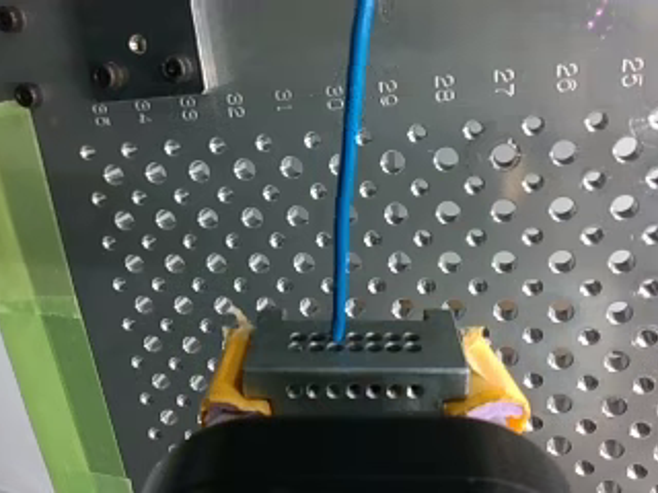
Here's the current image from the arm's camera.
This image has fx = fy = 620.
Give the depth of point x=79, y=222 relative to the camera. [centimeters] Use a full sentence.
From the lens, point x=79, y=222 is about 27.9 centimeters away.
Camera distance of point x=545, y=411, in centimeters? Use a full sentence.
Relative to the camera, point x=545, y=411 sits at a depth of 24.6 centimeters.
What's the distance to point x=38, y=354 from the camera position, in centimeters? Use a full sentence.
The distance from the camera to point x=38, y=354 is 31.3 centimeters.
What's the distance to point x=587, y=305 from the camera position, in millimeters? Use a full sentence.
The distance between the lens and point x=587, y=305 is 228 millimeters.
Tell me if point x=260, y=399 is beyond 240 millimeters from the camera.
No.
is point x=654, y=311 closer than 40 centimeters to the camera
Yes.
